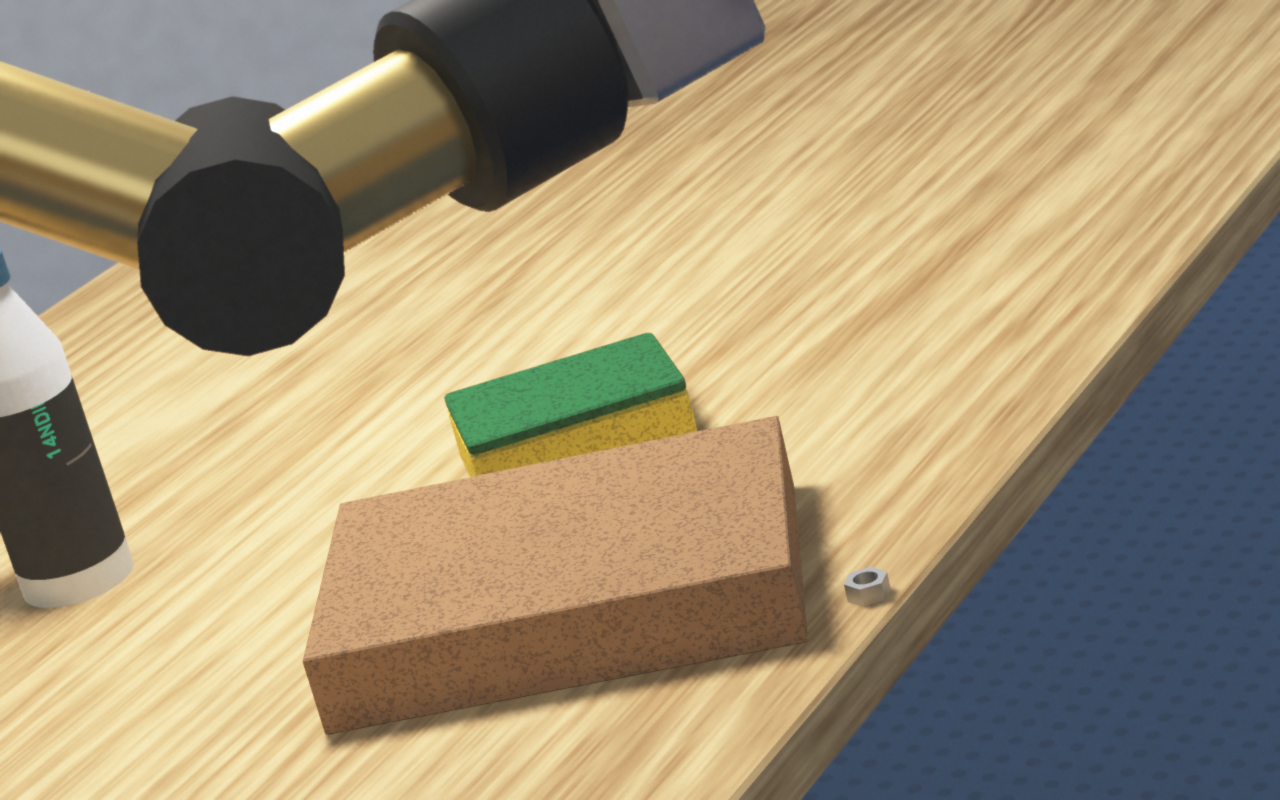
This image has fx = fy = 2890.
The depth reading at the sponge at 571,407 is 1.332 m.
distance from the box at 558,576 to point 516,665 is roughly 0.042 m
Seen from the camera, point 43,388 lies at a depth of 1.306 m.
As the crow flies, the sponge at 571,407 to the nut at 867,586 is 0.218 m.
